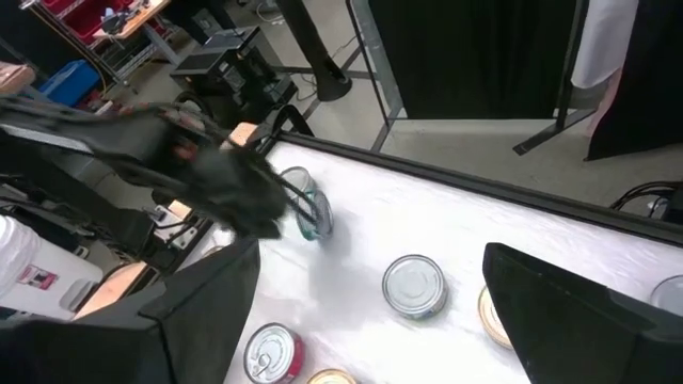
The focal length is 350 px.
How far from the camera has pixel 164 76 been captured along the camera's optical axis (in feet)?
11.54

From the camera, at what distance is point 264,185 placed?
1.356 feet

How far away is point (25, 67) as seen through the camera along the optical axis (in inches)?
80.25

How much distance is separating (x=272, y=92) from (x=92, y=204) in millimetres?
2030

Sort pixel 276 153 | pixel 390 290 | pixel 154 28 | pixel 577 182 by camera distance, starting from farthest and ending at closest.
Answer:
pixel 154 28 > pixel 577 182 > pixel 276 153 > pixel 390 290

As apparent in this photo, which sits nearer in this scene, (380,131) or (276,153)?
(276,153)

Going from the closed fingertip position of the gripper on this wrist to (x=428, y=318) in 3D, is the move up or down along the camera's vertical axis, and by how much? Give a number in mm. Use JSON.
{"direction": "down", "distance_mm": 152}

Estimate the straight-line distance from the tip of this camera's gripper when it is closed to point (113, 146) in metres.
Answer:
0.36

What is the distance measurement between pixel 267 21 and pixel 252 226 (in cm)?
362.6

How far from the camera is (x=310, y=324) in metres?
0.54

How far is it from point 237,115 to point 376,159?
1983 millimetres

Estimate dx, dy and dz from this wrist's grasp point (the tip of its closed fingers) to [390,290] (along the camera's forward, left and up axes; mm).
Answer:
(375, -55, -118)

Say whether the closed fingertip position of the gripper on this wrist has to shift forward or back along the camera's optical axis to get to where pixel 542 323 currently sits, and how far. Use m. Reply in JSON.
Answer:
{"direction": "back", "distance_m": 0.029}

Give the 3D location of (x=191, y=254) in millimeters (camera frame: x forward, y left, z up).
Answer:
(736, 325, -130)

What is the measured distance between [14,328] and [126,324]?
23 millimetres

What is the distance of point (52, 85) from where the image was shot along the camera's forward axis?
3.25m

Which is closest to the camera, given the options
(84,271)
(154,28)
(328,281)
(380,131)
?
(328,281)

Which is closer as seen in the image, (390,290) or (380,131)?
(390,290)

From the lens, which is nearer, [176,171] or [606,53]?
[176,171]

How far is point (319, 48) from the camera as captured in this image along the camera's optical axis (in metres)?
2.12

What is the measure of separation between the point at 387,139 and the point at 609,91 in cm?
99.8

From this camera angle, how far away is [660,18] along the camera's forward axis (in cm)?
87.3

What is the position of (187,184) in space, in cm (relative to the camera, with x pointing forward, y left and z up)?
(38.5, 17.5, 1.1)

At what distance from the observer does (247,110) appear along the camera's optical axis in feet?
7.78

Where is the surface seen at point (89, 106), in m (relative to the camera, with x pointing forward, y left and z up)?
(3.530, 2.629, 0.905)

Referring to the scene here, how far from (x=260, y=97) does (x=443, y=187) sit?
2088 mm

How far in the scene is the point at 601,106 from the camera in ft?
3.90
